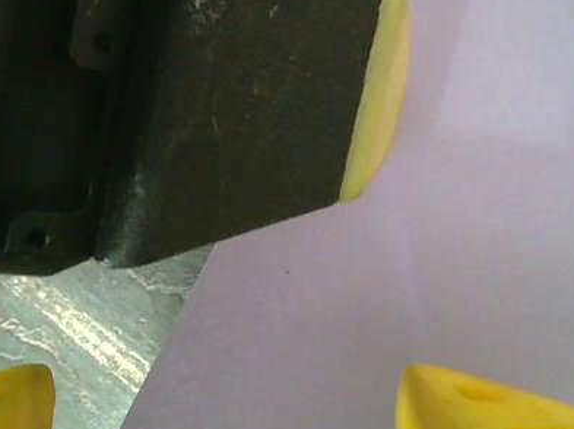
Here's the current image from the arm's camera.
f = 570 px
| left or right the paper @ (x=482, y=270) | Right. |
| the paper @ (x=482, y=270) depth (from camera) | 120 millimetres. |
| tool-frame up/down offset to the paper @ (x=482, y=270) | 2 millimetres up. |
